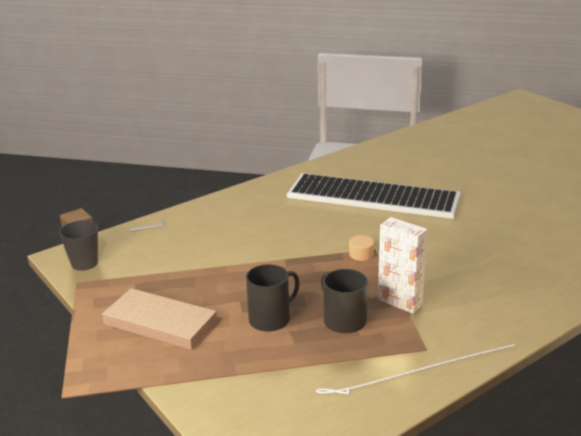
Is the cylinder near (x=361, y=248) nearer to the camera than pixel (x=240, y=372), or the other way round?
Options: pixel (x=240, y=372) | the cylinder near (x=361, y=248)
pixel (x=240, y=372)
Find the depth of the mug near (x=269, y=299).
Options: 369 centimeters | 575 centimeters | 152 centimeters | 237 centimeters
152 centimeters
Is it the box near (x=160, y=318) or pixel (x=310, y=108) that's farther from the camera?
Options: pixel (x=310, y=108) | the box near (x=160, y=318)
pixel (x=310, y=108)
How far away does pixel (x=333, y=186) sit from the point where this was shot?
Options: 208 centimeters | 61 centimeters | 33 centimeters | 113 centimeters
208 centimeters
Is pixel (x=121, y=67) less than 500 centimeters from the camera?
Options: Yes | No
Yes
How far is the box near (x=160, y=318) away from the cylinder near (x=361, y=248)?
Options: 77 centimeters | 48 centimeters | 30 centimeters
48 centimeters
